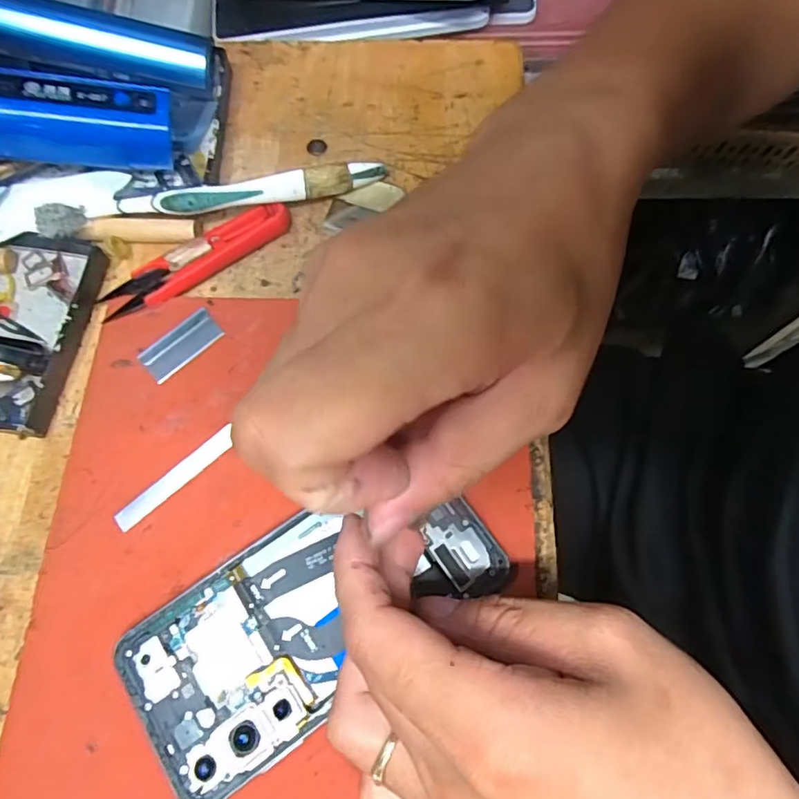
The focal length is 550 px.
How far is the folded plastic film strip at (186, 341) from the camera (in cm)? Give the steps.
Opposite edges: (147, 371), (214, 319)
True size ≈ 4.1 cm
Size in pixels = √((214 − 147)² + (371 − 319)²) = 85 px
Distance from the camera = focal length × true size ÷ size in pixels = 550 × 4.1 ÷ 85 = 26.5 cm
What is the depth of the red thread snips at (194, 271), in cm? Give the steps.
Opposite edges: (104, 319), (290, 218)
True size ≈ 10.6 cm
Size in pixels = √((290 − 104)² + (319 − 218)²) = 212 px
Distance from the camera = focal length × true size ÷ size in pixels = 550 × 10.6 ÷ 212 = 27.5 cm
